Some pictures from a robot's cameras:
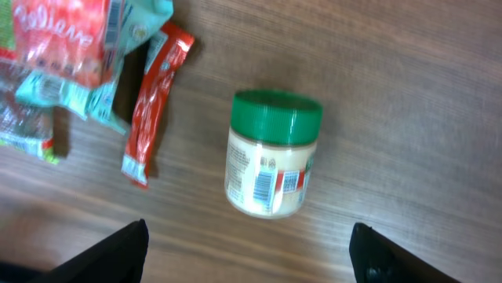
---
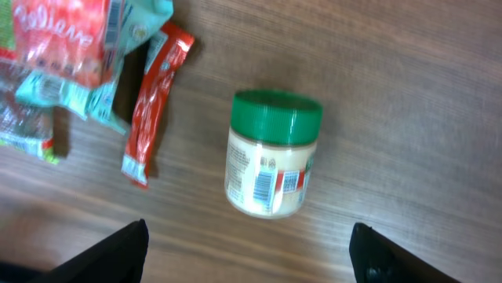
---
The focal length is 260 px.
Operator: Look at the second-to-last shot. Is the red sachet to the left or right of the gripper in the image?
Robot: left
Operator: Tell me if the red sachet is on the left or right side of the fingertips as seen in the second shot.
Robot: left
